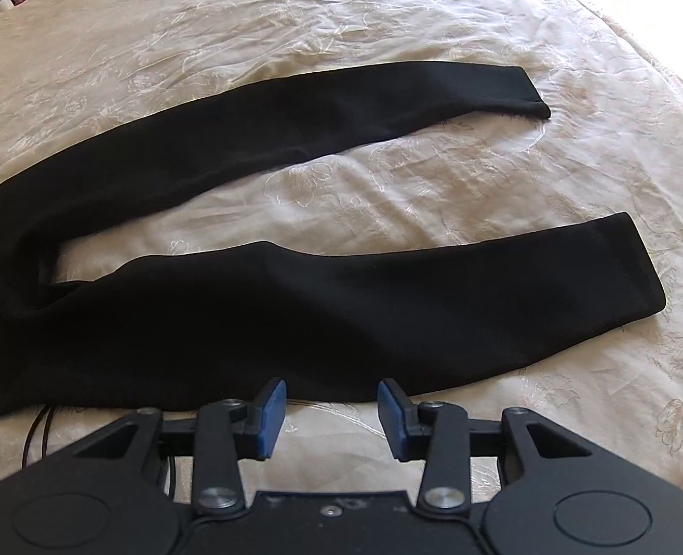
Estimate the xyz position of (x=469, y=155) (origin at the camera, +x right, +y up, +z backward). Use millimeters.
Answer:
(117, 112, -328)

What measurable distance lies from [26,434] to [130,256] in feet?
0.631

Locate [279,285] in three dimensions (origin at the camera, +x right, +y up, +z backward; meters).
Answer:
(-0.043, -0.005, -0.265)

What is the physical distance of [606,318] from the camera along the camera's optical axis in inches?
9.62

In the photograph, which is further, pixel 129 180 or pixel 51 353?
pixel 129 180

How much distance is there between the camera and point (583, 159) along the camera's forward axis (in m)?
0.324

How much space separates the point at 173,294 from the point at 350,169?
0.599ft

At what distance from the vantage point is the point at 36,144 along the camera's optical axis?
390 millimetres

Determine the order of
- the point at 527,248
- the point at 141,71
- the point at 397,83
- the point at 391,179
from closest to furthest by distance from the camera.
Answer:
the point at 527,248 < the point at 391,179 < the point at 397,83 < the point at 141,71

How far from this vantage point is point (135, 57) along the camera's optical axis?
448 mm

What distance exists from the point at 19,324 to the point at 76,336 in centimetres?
7.8

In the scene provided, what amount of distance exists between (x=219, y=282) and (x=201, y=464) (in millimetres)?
218

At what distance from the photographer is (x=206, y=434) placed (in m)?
0.075

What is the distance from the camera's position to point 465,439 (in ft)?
0.249

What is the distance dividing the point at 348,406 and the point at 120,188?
29.9cm

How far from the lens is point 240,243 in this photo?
307 millimetres

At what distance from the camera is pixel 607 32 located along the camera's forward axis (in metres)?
0.448

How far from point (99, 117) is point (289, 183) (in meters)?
0.293

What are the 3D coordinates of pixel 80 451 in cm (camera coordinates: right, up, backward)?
(-5.5, -3.6, -6.2)

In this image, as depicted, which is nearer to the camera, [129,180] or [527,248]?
[527,248]

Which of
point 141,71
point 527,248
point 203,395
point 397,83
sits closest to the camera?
point 203,395

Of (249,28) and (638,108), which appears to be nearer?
(638,108)

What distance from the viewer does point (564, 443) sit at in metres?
0.070
